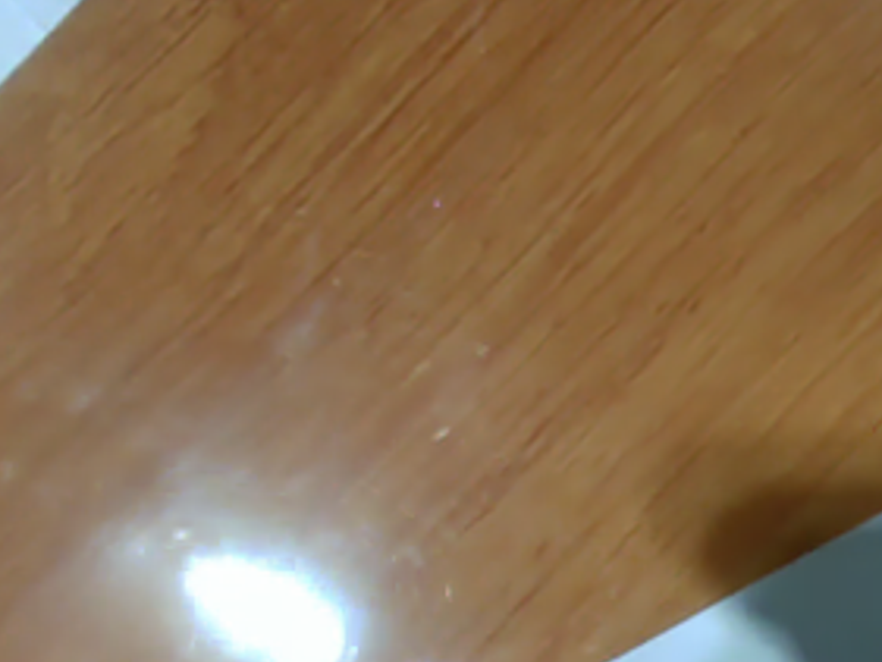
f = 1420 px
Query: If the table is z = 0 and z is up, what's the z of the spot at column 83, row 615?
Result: 0 mm
